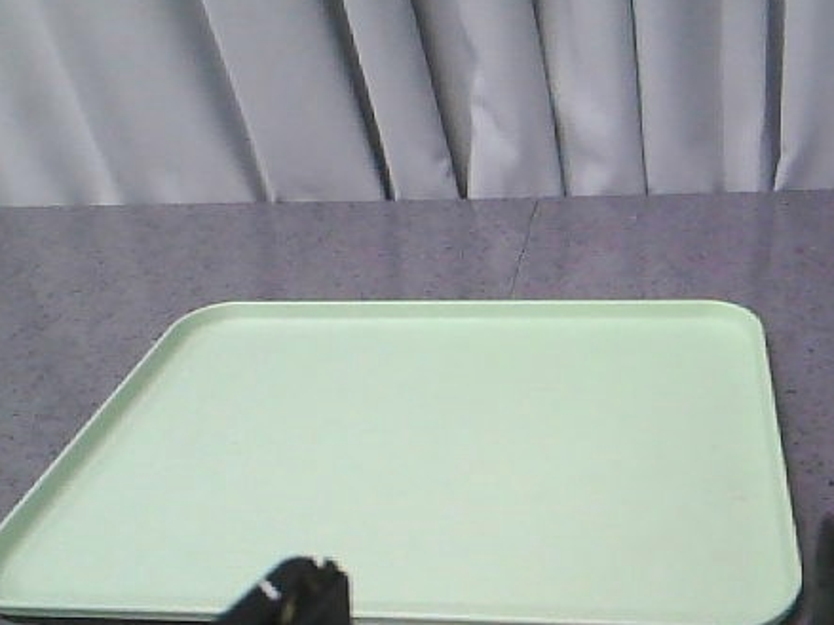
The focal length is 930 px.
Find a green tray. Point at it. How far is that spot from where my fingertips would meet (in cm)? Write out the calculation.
Where the fingertips would meet: pixel (578, 618), depth: about 11.7 cm
Green tray: pixel (508, 464), depth: about 48.1 cm
Forward = object depth - fingertip depth = 48.1 - 11.7 = 36.4 cm
Right of the fingertips: about -2.7 cm
Down from the fingertips: about 2.1 cm
Distance = sqrt(forward^2 + right^2 + down^2) = sqrt(36.4^2 + (-2.7)^2 + 2.1^2) = 36.6 cm
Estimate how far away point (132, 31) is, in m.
0.745
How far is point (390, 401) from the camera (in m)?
0.533
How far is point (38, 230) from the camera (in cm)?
79.5
